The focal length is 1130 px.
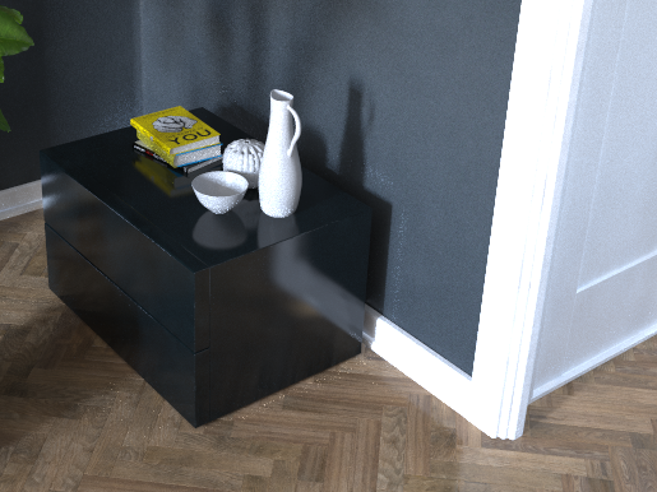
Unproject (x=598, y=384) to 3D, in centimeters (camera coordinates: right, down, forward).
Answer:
(60, 31, 258)

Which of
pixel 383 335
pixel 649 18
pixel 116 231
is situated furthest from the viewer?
pixel 383 335

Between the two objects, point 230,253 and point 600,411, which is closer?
point 230,253

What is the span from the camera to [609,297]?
101 inches

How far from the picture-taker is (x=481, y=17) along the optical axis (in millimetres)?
2115

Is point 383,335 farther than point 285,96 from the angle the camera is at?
Yes

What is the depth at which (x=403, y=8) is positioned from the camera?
89.5 inches

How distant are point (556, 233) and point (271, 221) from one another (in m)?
0.58

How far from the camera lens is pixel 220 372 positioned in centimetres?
233

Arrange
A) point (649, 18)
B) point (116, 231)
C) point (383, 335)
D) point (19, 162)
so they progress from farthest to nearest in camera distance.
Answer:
1. point (19, 162)
2. point (383, 335)
3. point (116, 231)
4. point (649, 18)

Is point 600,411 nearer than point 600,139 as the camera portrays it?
No

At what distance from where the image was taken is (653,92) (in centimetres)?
235

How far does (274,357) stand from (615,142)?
2.76 feet

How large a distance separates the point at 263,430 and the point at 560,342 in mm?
680

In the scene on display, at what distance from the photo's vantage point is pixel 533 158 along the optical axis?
2073 mm

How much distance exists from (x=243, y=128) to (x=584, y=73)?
1.02 m

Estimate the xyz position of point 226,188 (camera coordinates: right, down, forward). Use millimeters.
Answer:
(-218, -124, 2409)

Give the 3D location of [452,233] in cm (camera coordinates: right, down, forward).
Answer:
(26, -3, 236)

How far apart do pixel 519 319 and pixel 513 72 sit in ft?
1.65

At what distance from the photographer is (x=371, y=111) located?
2448mm

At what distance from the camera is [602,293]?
255 centimetres

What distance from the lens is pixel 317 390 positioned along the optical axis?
2.51m

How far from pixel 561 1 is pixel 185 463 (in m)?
1.15
